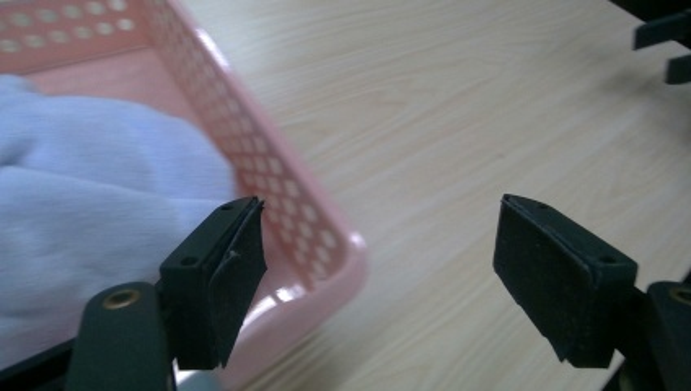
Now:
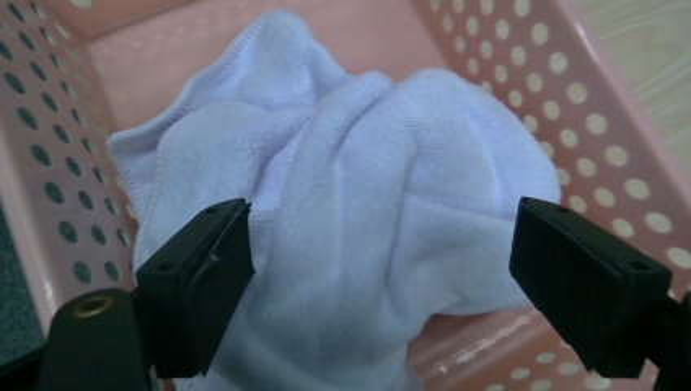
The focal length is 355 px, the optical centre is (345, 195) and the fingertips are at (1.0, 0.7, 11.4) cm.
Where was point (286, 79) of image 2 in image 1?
out of view
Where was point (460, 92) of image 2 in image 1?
[129, 110]
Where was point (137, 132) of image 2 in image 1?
out of view
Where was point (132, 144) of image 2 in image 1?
out of view
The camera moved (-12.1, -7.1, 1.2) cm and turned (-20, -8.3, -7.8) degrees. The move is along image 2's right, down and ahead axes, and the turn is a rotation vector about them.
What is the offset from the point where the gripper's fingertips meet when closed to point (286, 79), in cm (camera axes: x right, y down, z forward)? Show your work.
Same point in image 1: out of view, so can't triangulate
Depth by eye: about 17.0 cm
Right of the camera = (x - centre x) * depth / focal length = (286 - 345) * 17.0 / 355 = -2.8 cm
Down from the camera = (y - centre y) * depth / focal length = (79 - 195) * 17.0 / 355 = -5.6 cm
From the fingertips = (right, down, depth) - fingertips = (-2.8, -5.6, 17.0) - (1.0, 0.7, 11.4) = (-3.8, -6.3, 5.6) cm
Is that point where the fingertips would close? no
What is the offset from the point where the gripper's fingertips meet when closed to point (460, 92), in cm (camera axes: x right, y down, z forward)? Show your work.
Same point in image 1: (129, 110)
Lens distortion: small
Corrected for the turn = (129, 110) rotated by (20, 8.3, 7.8) degrees = (188, -56)
Shift in x = 188 - 460 = -272 px
Pixels from centre = 188 - 345 = -157 px
Depth = (focal length * move right - pixels from centre * move ahead) / shift = (355 * (-12.1) - (-157) * 1.2) / (-272) = (-4295.5 - (-188.4)) / (-272) = -4107.1 / (-272) = 15.1 cm
Right of the camera = (x - centre x) * depth / focal length = (460 - 345) * 15.1 / 355 = 4.9 cm
Down from the camera = (y - centre y) * depth / focal length = (92 - 195) * 15.1 / 355 = -4.4 cm
From the fingertips = (right, down, depth) - fingertips = (4.9, -4.4, 15.1) - (1.0, 0.7, 11.4) = (3.9, -5.1, 3.7) cm
Is that point where the fingertips would close? no
